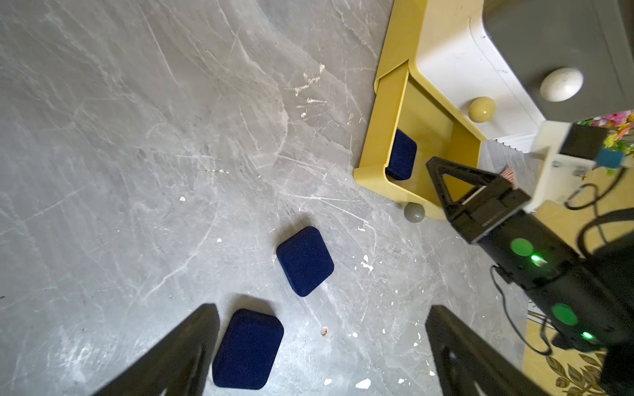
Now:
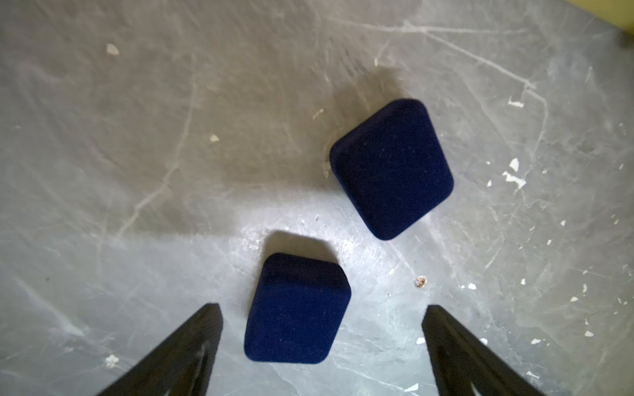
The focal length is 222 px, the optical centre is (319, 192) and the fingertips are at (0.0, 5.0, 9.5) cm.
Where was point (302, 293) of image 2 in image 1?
[257, 330]
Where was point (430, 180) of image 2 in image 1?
[323, 264]
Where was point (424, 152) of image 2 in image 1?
[319, 250]
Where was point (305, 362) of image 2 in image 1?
[252, 387]
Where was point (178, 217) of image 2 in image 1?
[187, 285]
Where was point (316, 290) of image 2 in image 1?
[264, 327]
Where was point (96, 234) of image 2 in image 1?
[133, 295]
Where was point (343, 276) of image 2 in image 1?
[279, 322]
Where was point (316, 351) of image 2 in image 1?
[260, 377]
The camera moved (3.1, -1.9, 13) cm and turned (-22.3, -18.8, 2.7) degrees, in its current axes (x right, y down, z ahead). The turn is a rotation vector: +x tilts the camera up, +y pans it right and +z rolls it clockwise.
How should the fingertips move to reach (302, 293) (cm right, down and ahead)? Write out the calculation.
Same point in image 1: (257, 330)
Lens distortion: small, but non-square pixels can throw off triangulation
Depth ≈ 11.9 cm
Right of the camera ≈ -0.9 cm
Down from the camera ≈ 5.1 cm
From the fingertips = (right, down, depth) − fingertips = (-0.9, 5.1, 11.9) − (0.0, 5.0, 9.5) = (-0.9, 0.1, 2.4) cm
If I closed now, would that point be between the fingertips? no
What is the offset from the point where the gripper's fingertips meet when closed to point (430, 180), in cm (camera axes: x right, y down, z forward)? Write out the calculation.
Same point in image 1: (323, 264)
Lens distortion: small
With the camera's turn undone = (323, 264) rotated by (22.3, 18.8, -2.7) degrees = (399, 174)
Disparity in x = 399 − 430 = -31 px
Pixels from centre = 399 − 319 = 80 px
Depth = (focal length × move right − pixels from centre × move ahead) ÷ disparity = (222 × 3.1 − 80 × 13) ÷ (-31) = (688.2 − 1040) ÷ (-31) = -351.8 ÷ (-31) = 11.3 cm
Right of the camera = (x − centre x) × depth ÷ focal length = (430 − 319) × 11.3 ÷ 222 = 5.7 cm
Down from the camera = (y − centre y) × depth ÷ focal length = (180 − 192) × 11.3 ÷ 222 = -0.6 cm
From the fingertips = (right, down, depth) − fingertips = (5.7, -0.6, 11.3) − (0.0, 5.0, 9.5) = (5.7, -5.6, 1.8) cm
If I closed now, would that point be between the fingertips? no
